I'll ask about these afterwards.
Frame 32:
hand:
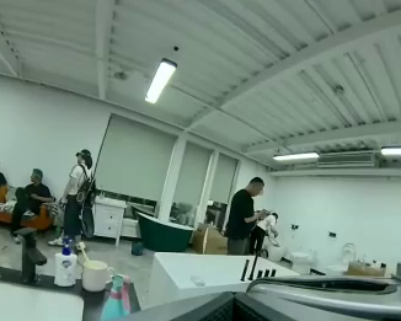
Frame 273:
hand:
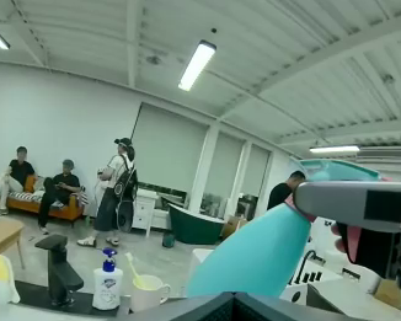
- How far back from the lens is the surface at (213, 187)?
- 4.30 metres.
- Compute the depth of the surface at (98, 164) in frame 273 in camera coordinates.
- 3.50 metres.
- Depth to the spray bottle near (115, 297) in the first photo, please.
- 0.32 metres.
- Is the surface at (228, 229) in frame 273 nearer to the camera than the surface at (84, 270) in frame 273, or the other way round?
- The surface at (84, 270) in frame 273.
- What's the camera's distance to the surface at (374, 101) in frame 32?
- 1.80 metres.
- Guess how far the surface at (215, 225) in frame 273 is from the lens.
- 3.31 metres.
